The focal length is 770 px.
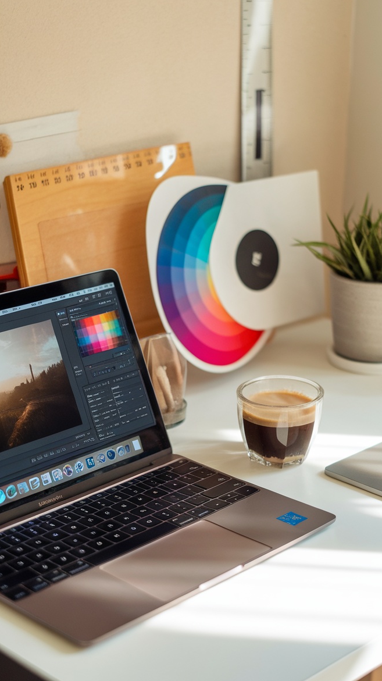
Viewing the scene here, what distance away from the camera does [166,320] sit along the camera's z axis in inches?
42.3

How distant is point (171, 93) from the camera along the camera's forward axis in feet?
3.74

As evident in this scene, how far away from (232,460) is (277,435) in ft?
0.25

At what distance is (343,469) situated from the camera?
872 mm

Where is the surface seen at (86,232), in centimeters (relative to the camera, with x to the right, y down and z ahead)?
(-14, -15, 105)

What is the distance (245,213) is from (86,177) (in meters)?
0.26

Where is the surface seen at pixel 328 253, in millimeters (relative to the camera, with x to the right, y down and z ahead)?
(250, -158, 1387)

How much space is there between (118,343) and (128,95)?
40 cm

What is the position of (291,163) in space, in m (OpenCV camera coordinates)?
(0.18, -0.31, 1.36)

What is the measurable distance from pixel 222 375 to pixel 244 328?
80mm

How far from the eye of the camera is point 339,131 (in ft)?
4.64

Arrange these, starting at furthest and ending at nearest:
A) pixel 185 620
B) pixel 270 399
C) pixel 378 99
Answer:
pixel 378 99, pixel 270 399, pixel 185 620

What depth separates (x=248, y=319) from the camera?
1.17 meters

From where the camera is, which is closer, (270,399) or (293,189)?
(270,399)

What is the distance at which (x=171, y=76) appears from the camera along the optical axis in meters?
1.13

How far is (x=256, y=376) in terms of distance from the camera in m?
1.16

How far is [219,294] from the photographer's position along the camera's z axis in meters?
1.14

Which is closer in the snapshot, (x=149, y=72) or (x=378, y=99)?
(x=149, y=72)

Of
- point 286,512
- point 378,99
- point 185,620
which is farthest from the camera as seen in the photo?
point 378,99

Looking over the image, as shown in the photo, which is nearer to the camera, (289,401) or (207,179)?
(289,401)

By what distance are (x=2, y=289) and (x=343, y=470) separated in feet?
1.59

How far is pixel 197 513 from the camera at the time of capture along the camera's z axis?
30.5 inches

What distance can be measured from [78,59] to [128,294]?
0.32 metres
